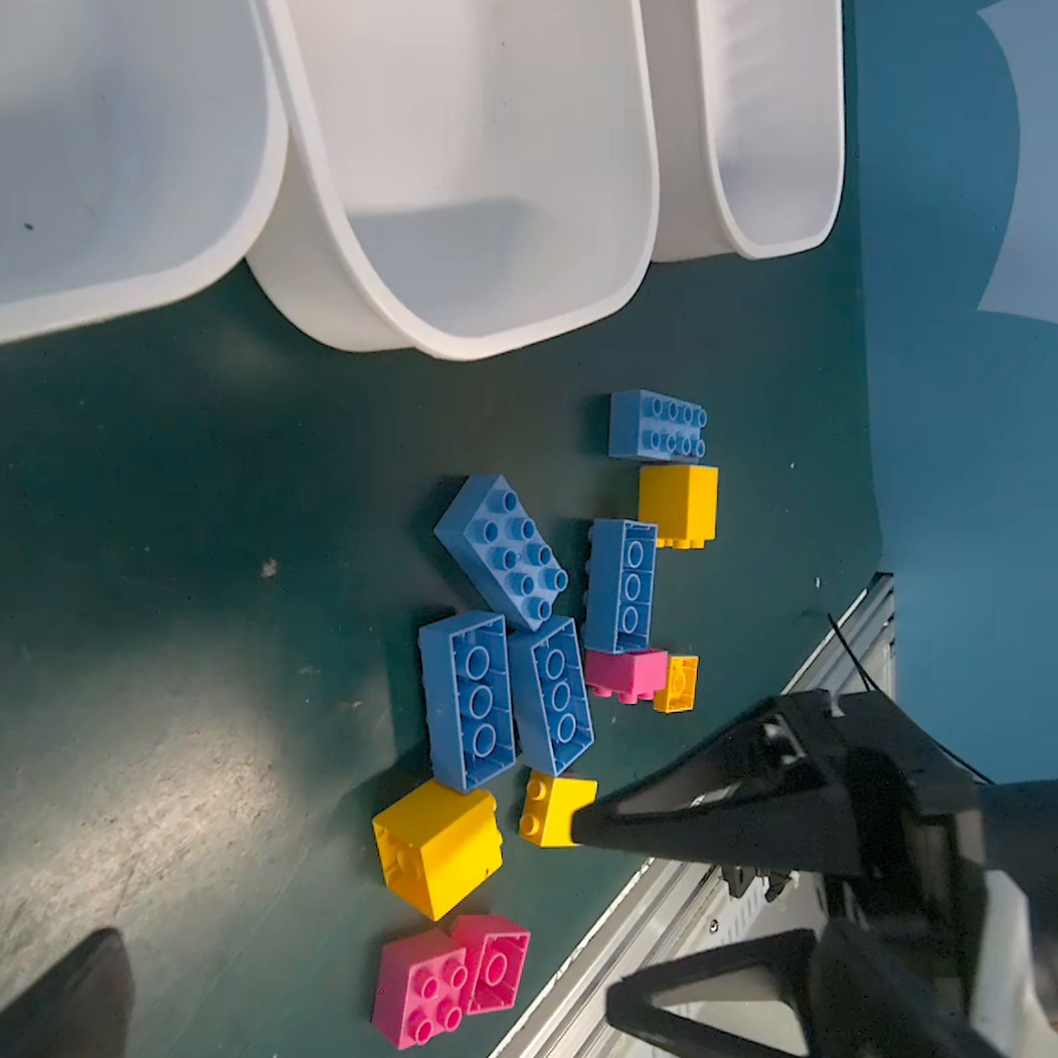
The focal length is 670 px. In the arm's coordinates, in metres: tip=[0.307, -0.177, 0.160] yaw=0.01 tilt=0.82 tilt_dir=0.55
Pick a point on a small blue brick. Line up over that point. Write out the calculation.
Small blue brick: pixel (545, 658)
Spot straight below the gripper: (121, 712)
Gap right in the image ≈ 0.172 m
Gap up in the image ≈ -0.008 m, ignoring height (the point only appears above the landing spot because of the viewpoint)
Image right, in the arm's axes = (cos(yaw), sin(yaw)) = (cos(0.01), sin(0.01)) = (1.000, 0.010)
Image up, in the arm's axes = (-sin(yaw), cos(yaw)) = (-0.010, 1.000)
Move = gap right * image right + gap up * image up = 0.172 * (1.000, 0.010) + (-0.008) * (-0.010, 1.000) = (0.172, -0.006) m
New position = tip + move = (0.307, -0.177) + (0.172, -0.006) = (0.479, -0.183) m
Distance to move = sqrt(0.172^2 + (-0.006)^2) = 0.172 m
Lined up to begin with (within 0.02 m)? 0.172 >= 0.02, so no
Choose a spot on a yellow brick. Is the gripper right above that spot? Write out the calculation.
Yellow brick: pixel (437, 838)
Spot straight below the gripper: (121, 712)
Gap right in the image ≈ 0.101 m
Gap up in the image ≈ -0.060 m
Image right, in the arm's axes = (cos(yaw), sin(yaw)) = (cos(0.01), sin(0.01)) = (1.000, 0.010)
Image up, in the arm's axes = (-sin(yaw), cos(yaw)) = (-0.010, 1.000)
Move = gap right * image right + gap up * image up = 0.101 * (1.000, 0.010) + (-0.060) * (-0.010, 1.000) = (0.102, -0.059) m
New position = tip + move = (0.307, -0.177) + (0.102, -0.059) = (0.409, -0.236) m
Distance to move = sqrt(0.102^2 + (-0.059)^2) = 0.118 m
Lined up (within 0.02 m)? 0.118 >= 0.02, so no
